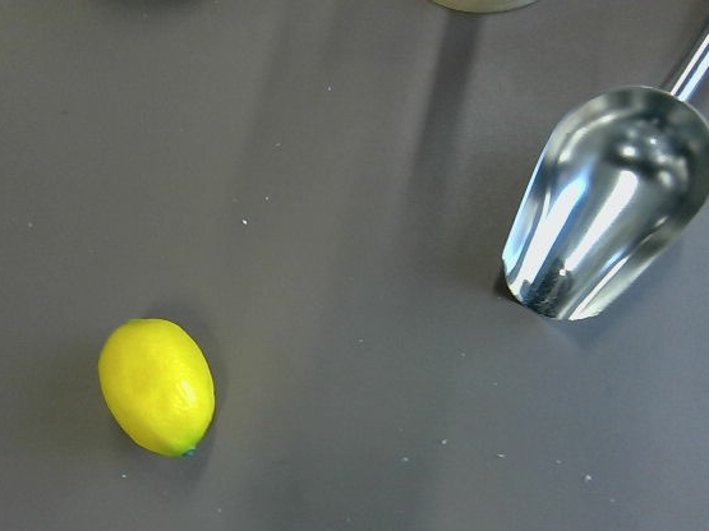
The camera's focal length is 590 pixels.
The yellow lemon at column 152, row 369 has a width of 0.065m.
